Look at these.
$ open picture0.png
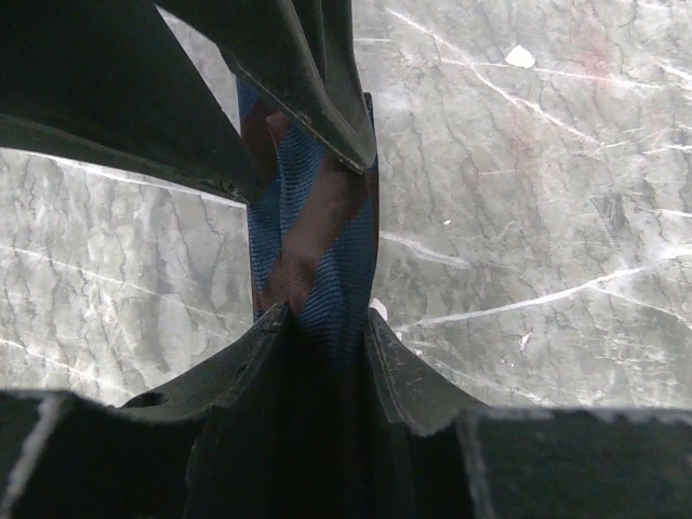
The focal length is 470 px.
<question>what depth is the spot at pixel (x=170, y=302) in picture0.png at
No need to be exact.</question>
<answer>7 in</answer>
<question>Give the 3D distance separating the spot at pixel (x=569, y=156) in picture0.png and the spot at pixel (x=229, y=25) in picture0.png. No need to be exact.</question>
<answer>5 in</answer>
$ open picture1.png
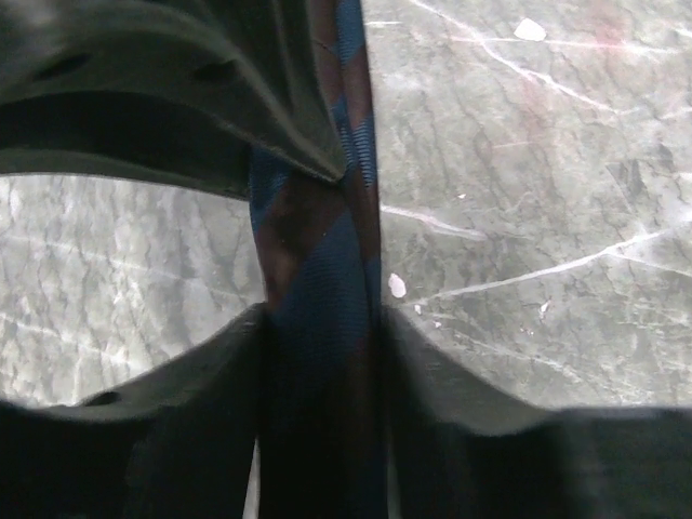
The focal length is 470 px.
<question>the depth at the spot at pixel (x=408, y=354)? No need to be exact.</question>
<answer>4 in</answer>
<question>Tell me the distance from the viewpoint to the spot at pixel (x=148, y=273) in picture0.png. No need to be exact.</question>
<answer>7 in</answer>
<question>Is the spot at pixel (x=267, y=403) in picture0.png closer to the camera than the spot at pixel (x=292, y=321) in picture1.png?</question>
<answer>yes</answer>
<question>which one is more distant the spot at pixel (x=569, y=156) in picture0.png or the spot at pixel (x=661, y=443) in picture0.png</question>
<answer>the spot at pixel (x=569, y=156) in picture0.png</answer>
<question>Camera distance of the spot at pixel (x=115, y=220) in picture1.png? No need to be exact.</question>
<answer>7 in</answer>
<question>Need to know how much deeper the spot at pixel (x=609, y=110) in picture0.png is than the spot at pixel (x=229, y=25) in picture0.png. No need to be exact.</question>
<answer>3 in</answer>
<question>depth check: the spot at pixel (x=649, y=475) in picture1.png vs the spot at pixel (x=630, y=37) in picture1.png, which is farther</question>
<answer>the spot at pixel (x=630, y=37) in picture1.png</answer>
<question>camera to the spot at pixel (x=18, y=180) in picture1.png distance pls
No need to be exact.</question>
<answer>8 in</answer>
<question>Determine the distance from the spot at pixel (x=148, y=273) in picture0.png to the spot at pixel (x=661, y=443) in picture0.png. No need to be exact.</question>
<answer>7 in</answer>
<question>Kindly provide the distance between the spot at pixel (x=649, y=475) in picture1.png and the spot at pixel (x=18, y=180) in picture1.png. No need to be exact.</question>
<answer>10 in</answer>
